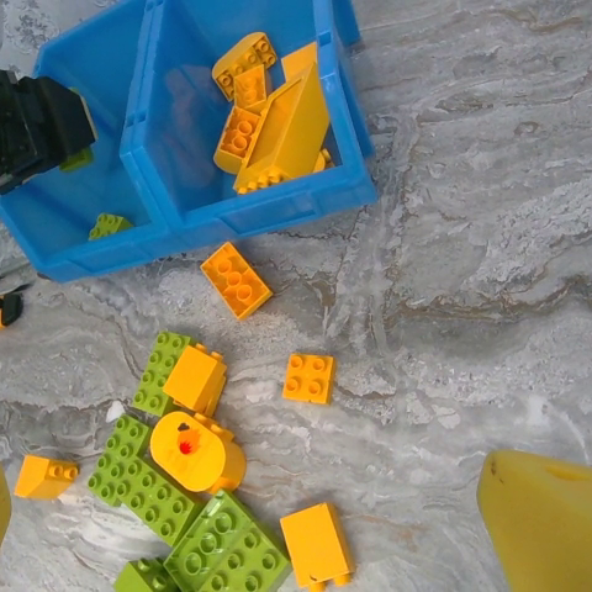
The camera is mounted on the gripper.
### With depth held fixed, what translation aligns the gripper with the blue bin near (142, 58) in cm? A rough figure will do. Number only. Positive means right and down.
(-8, -8)

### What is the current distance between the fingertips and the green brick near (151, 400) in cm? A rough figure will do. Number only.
28

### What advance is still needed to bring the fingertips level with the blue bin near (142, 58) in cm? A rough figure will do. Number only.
37

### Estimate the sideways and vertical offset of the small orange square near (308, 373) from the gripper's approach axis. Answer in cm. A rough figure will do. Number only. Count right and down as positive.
(+5, +11)

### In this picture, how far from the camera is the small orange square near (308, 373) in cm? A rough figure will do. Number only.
33

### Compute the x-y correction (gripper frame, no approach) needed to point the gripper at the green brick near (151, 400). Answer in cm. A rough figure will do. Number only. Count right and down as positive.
(-7, +15)

